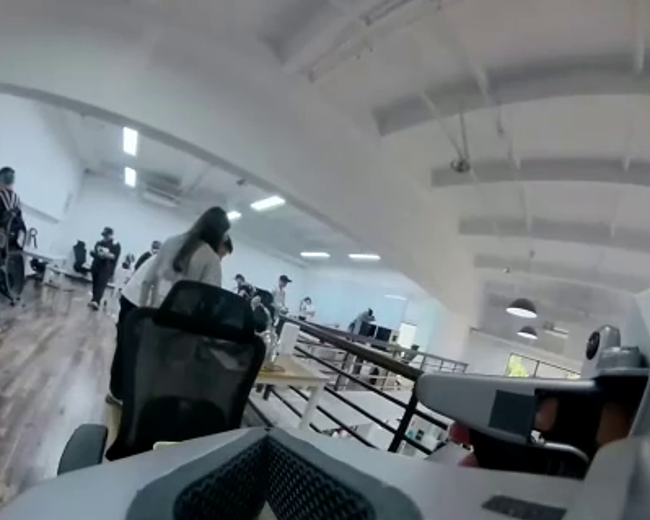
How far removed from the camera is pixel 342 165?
2782 millimetres

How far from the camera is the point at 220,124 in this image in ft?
5.960

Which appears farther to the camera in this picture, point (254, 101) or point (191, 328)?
point (254, 101)

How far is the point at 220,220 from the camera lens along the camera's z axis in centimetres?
123.8

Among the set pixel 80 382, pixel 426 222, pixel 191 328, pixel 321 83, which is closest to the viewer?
pixel 191 328

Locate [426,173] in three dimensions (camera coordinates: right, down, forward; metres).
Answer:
(1.611, -1.376, 3.947)

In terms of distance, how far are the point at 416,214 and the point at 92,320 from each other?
5.200 meters

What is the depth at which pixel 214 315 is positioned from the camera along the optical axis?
75.9 centimetres

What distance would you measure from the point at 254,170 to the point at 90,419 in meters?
2.317

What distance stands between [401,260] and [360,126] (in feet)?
6.284

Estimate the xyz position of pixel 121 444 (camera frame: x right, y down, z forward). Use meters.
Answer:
(-0.622, 0.572, 0.464)

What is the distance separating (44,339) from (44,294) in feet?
5.627

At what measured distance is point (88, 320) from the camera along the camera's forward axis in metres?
2.428

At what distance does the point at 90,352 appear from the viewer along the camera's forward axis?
167.0 centimetres

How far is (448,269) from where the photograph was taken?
5.082 metres

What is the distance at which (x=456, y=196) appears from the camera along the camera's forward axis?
4205mm

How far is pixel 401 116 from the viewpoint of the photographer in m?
2.832

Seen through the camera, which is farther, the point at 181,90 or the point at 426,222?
the point at 426,222

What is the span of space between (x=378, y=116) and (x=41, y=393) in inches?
169.14

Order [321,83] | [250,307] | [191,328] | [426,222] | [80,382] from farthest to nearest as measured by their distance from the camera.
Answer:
[426,222] > [321,83] > [80,382] > [250,307] > [191,328]

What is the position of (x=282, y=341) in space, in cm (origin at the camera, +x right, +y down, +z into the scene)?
(-32.1, 64.2, 185.5)

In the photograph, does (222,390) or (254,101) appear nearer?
(222,390)

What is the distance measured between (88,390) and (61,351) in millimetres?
766
